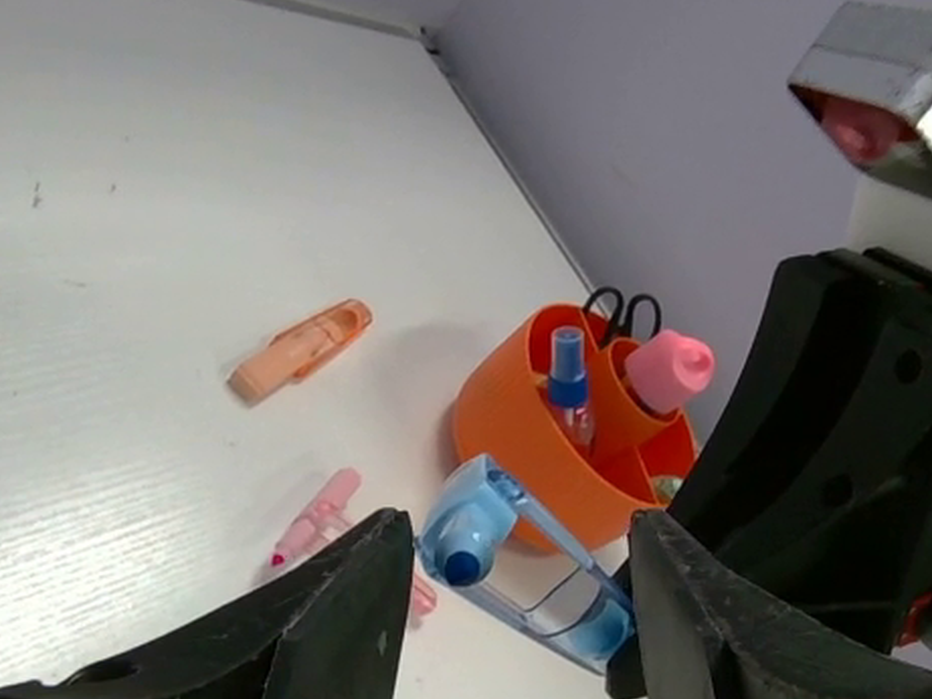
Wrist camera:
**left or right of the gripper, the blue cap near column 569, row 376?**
right

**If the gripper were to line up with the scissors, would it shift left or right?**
right

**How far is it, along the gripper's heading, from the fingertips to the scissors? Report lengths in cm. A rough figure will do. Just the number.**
31

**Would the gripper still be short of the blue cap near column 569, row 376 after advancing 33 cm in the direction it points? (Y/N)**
N

